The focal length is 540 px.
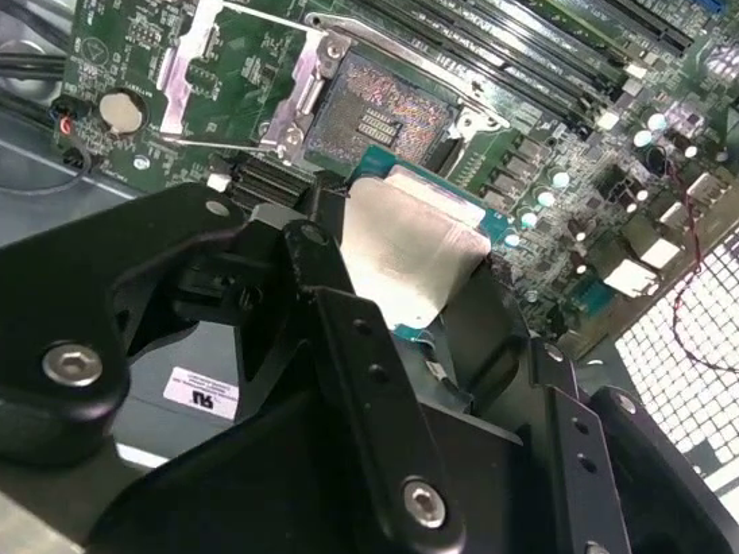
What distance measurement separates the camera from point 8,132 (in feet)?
0.880

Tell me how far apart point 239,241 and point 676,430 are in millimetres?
220

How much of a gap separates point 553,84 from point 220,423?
0.679 ft

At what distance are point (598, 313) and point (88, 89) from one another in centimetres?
29.3

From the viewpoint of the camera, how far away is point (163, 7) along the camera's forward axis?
0.231m

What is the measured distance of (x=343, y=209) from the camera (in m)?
0.128

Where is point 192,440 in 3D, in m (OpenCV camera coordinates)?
(-0.065, 0.060, 0.198)

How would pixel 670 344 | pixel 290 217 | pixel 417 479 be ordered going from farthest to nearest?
pixel 670 344 > pixel 290 217 > pixel 417 479

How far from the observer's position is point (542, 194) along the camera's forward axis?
271 millimetres

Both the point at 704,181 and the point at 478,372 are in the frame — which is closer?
the point at 478,372

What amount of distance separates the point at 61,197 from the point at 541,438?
0.823ft

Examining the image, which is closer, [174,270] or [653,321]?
[174,270]

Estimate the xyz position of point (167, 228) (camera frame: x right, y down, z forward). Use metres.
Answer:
(-0.034, -0.008, 0.090)

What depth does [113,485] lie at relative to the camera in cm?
5.9

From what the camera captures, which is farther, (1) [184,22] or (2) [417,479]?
(1) [184,22]

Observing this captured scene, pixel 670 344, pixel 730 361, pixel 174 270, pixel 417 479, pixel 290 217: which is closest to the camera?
pixel 417 479

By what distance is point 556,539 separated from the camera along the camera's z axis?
2.71 inches

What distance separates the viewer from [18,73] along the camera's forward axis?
256 mm

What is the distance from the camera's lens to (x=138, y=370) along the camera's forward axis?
208 millimetres

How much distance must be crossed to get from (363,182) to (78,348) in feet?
0.282

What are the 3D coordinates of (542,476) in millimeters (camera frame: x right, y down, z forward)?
(26, 30, 82)

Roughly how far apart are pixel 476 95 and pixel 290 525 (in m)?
0.225

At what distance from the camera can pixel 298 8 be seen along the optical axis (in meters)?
0.229
